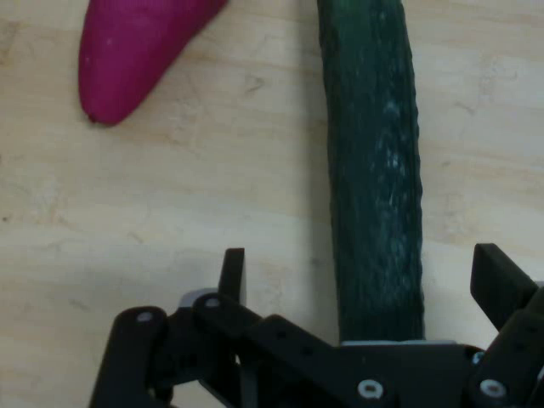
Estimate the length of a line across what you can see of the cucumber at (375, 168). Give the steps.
Real size ≈ 3.4 cm
Opposite edges: (329, 172), (419, 166)
Size in the image = √((419 - 329)² + (172 - 166)²) = 90 px
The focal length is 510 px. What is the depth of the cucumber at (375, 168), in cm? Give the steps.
Depth = focal length · real size / size in the image = 510 · 3.4 / 90 = 19.3 cm
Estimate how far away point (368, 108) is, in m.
0.195
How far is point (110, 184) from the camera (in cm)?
22.9
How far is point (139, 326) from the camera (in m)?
0.124
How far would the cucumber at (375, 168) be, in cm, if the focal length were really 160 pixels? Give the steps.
Depth = focal length · real size / size in the image = 160 · 3.4 / 90 = 6.0 cm
